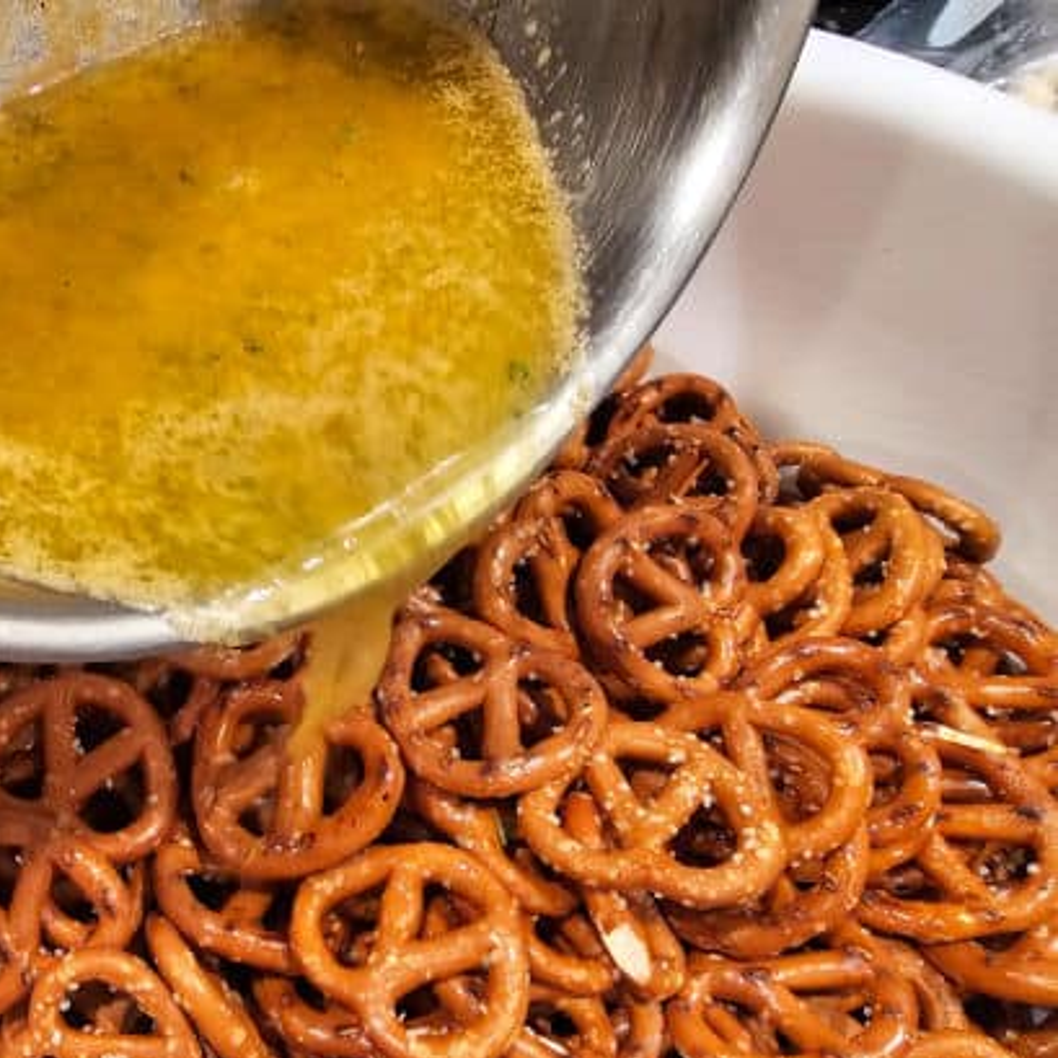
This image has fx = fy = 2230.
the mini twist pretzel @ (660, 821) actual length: 1.7 in.
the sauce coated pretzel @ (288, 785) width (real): 1.3 in.
